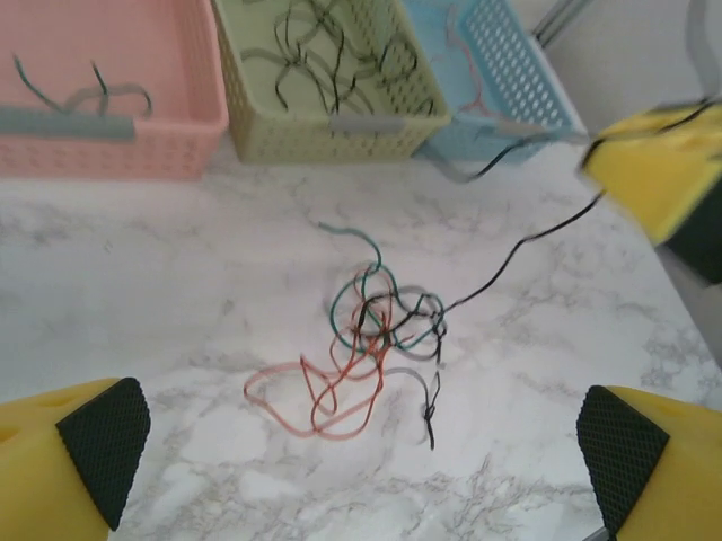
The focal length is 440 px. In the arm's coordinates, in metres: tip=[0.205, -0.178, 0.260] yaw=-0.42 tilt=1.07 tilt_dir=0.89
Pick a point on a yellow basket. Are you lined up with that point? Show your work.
Yellow basket: pixel (272, 134)
Spot straight below the gripper: (204, 472)
Offset right in the image ≈ 0.002 m
Offset up in the image ≈ 0.261 m
Image right, in the arm's axes = (cos(yaw), sin(yaw)) = (cos(-0.42), sin(-0.42)) = (0.913, -0.408)
Image up, in the arm's axes = (-sin(yaw), cos(yaw)) = (0.408, 0.913)
Move = offset right × image right + offset up × image up = 0.002 × (0.913, -0.408) + 0.261 × (0.408, 0.913) = (0.108, 0.237) m
New position = tip + move = (0.205, -0.178) + (0.108, 0.237) = (0.313, 0.059) m
Distance to move = √(0.108² + 0.237²) = 0.260 m
Lined up (within 0.02 m)? 0.260 ≥ 0.02, so no
